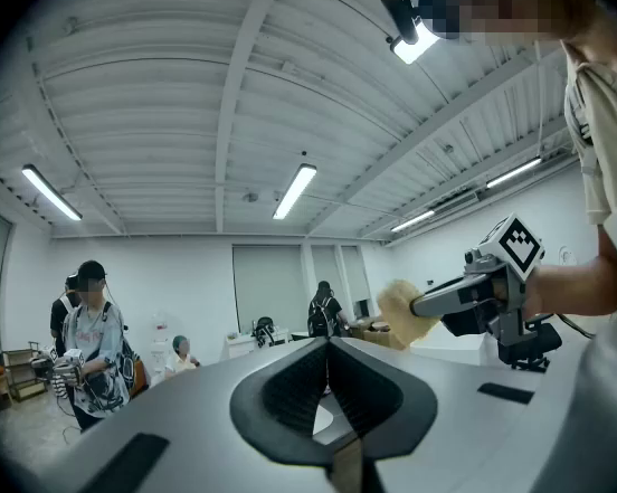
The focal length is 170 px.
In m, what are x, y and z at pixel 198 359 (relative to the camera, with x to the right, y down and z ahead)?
(-1.933, 1.907, 2.318)

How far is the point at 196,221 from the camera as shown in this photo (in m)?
2.91

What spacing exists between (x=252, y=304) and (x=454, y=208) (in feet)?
16.38

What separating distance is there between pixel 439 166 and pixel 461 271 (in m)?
2.91

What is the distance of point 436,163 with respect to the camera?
210.4 cm

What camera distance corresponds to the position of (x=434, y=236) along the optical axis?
4.04 m

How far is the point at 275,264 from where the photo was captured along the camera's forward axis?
3.69m

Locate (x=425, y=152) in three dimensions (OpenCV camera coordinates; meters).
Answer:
(1.610, -1.349, 1.885)

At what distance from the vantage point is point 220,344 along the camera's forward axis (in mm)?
2585

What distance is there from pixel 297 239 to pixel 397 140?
2886 mm

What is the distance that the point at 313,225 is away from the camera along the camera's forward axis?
367.1 cm

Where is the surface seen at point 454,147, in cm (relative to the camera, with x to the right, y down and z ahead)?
(205.4, -147.1, 172.2)

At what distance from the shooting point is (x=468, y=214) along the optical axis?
3203 millimetres

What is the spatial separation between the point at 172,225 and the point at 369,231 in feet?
14.63

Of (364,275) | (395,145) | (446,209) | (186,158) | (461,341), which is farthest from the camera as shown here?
(364,275)

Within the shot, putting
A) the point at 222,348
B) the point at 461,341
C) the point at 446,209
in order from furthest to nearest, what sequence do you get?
the point at 446,209
the point at 222,348
the point at 461,341

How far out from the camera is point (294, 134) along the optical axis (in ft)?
5.26

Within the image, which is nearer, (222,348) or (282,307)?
(222,348)

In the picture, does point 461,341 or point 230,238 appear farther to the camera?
point 230,238

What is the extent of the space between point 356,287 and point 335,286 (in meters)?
0.63

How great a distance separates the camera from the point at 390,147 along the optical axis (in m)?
1.83

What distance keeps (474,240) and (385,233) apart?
2.54 meters
